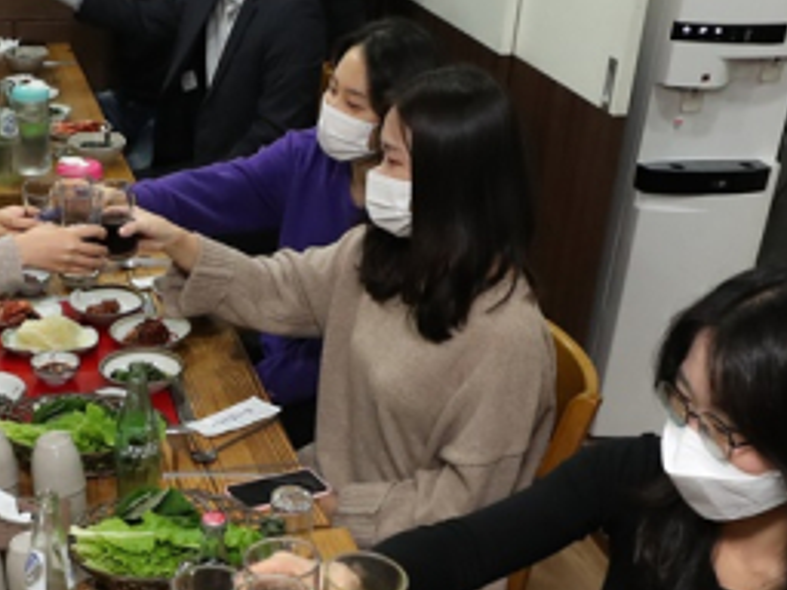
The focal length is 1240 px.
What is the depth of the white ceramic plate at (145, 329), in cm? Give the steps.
Edges: (109, 329), (190, 331)
Physical size ≈ 18.3 cm
Apparent size = √((190 − 109)² + (331 − 329)²) = 81 px
Distance = focal length × physical size / apparent size = 1240 × 18.3 / 81 = 280.1 cm
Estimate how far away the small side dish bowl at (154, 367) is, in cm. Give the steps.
Edges: (100, 365), (182, 372)
Physical size ≈ 17.2 cm
Apparent size = √((182 − 100)² + (372 − 365)²) = 82 px
Distance = focal length × physical size / apparent size = 1240 × 17.2 / 82 = 260.1 cm
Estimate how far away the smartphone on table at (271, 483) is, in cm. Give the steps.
Edges: (232, 498), (320, 479)
Physical size ≈ 15.7 cm
Apparent size = √((320 − 232)² + (498 − 479)²) = 90 px
Distance = focal length × physical size / apparent size = 1240 × 15.7 / 90 = 216.3 cm
